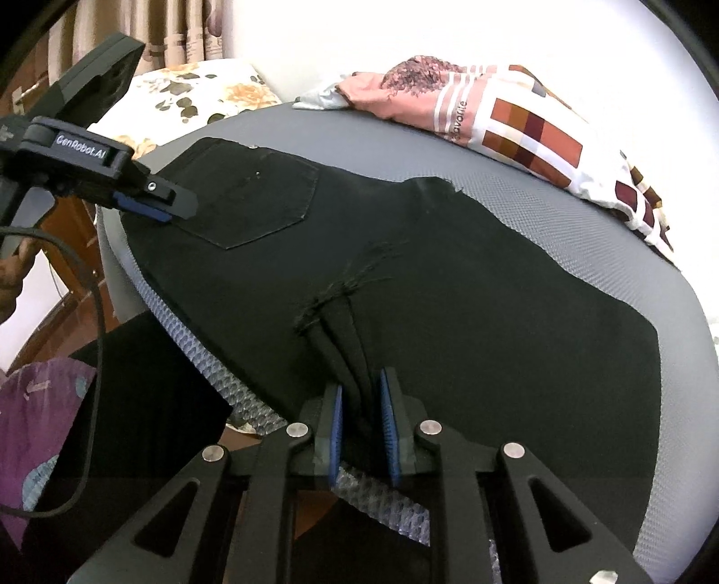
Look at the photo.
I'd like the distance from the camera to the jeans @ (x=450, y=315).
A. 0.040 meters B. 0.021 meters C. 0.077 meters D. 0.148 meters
D
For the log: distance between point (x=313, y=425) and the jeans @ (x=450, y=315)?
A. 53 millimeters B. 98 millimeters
B
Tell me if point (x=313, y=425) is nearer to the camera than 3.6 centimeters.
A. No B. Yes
A
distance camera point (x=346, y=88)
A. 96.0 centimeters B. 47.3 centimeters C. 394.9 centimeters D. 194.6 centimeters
B
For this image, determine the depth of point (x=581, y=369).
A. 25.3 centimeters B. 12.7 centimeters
B
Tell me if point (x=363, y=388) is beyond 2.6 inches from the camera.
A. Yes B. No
A
